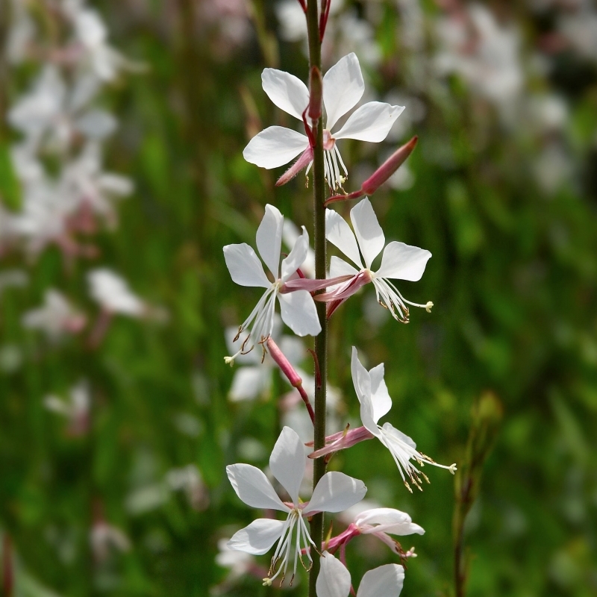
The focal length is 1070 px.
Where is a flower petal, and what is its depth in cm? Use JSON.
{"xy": [289, 462], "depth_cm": 20.7}
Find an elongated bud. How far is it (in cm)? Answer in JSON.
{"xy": [289, 374], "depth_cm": 21.4}
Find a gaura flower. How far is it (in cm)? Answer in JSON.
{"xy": [335, 108], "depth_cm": 21.6}
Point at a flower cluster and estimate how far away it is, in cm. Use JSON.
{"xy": [313, 319], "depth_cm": 19.7}
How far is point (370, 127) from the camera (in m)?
0.21
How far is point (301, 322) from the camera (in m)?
0.20
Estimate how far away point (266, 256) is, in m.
0.21
